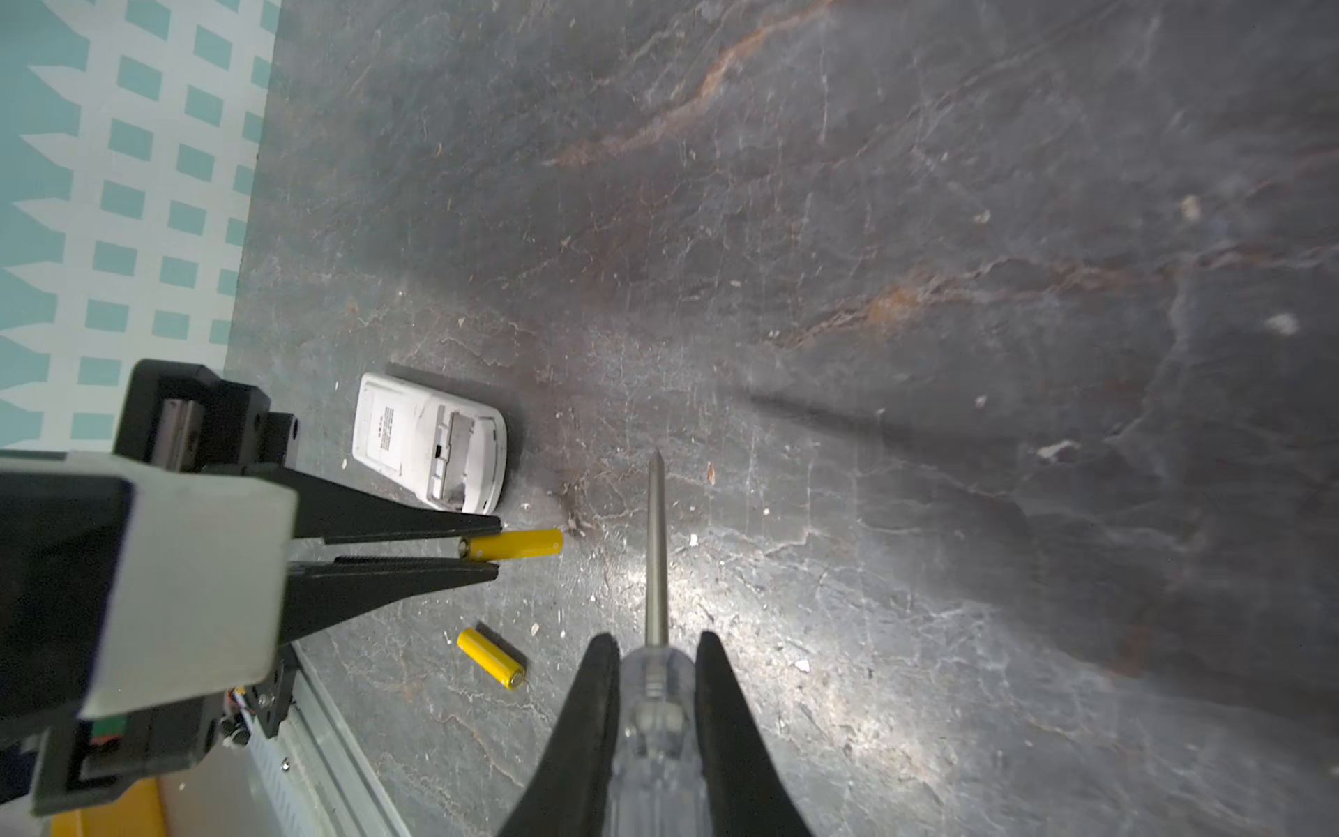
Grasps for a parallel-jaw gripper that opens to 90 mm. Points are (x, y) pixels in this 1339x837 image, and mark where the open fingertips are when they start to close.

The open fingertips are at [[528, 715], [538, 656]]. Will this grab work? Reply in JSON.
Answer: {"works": false, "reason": "slips"}

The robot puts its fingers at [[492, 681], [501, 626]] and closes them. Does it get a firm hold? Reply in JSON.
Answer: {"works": true}

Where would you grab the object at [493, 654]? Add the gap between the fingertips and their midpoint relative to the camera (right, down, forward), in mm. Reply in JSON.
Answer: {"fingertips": [[490, 683], [502, 622]], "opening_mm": 32, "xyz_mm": [-83, 121, 239]}

